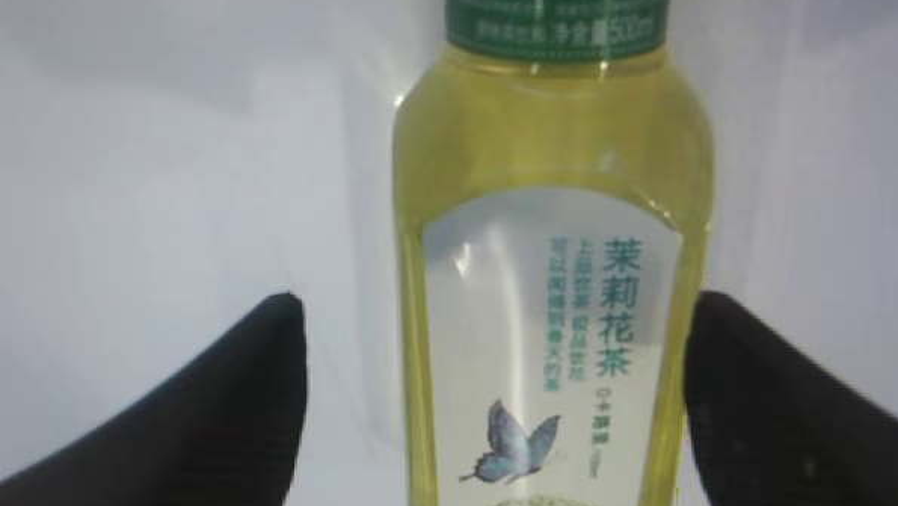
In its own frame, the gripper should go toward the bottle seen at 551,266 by nine millimetres to the right and ten millimetres up.
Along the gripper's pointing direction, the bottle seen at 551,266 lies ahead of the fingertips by eight millimetres.
